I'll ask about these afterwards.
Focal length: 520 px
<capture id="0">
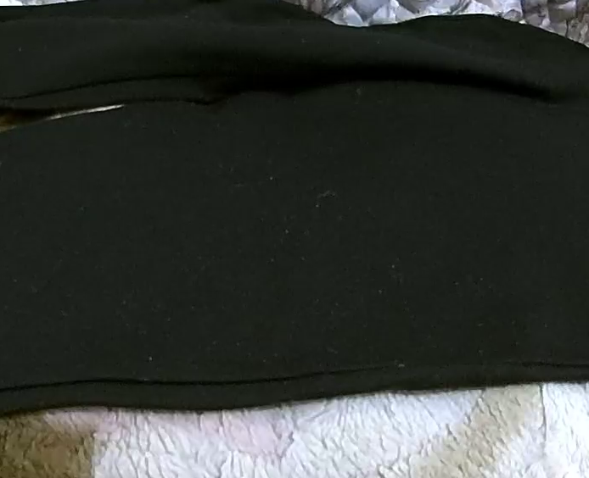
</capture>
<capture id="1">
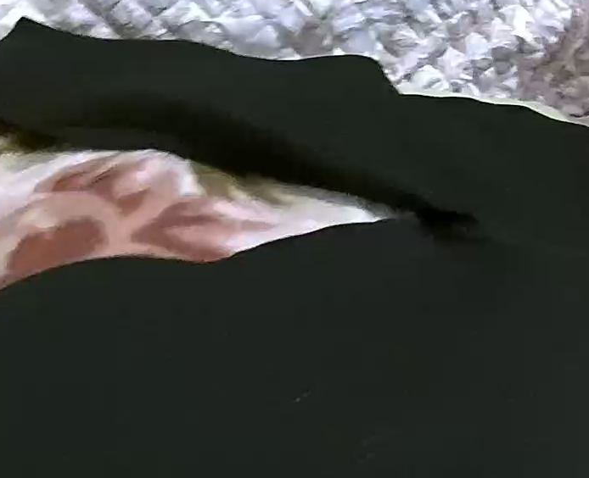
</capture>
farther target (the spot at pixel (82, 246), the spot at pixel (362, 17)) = the spot at pixel (362, 17)
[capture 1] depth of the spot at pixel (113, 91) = 28.9 centimeters
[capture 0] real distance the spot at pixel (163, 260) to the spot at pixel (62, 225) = 4.1 centimeters
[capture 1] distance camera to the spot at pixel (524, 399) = 17.7 centimeters
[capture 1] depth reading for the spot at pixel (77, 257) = 19.9 centimeters
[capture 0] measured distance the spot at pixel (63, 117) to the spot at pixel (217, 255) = 12.7 centimeters
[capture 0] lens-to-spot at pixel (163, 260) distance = 15.8 centimeters
